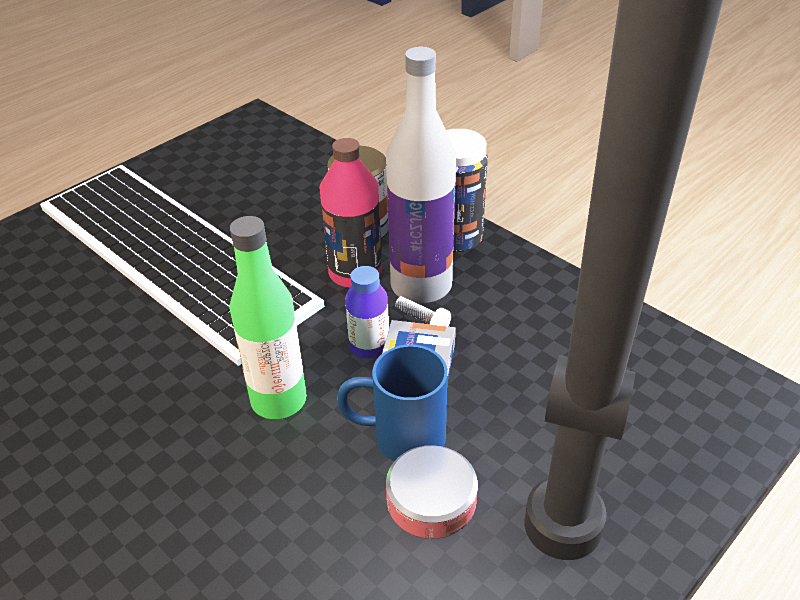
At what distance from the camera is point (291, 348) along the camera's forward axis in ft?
2.654

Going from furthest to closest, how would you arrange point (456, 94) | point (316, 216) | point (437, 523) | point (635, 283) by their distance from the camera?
point (456, 94), point (316, 216), point (437, 523), point (635, 283)

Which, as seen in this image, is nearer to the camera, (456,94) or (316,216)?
(316,216)

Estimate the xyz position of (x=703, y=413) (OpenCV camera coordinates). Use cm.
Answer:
(31.6, 11.8, 85.5)

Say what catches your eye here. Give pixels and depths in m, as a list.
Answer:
- bottle (366, 313): 0.874 m
- mug (403, 414): 0.762 m

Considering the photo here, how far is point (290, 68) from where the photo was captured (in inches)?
111.48

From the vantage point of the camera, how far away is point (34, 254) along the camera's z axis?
1.070 metres

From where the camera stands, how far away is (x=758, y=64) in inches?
109.65

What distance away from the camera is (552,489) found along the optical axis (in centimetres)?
70.2

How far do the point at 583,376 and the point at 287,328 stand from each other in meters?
0.320

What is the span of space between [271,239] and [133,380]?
0.902 feet

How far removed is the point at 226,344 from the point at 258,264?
21.3 centimetres

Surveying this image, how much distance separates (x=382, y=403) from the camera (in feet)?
2.519

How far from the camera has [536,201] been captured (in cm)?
223.6

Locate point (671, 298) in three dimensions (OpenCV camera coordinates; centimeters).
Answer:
(64.1, -0.4, 194.1)

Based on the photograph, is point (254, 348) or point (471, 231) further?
point (471, 231)

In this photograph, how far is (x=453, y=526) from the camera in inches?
29.25

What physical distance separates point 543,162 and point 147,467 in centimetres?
178.4
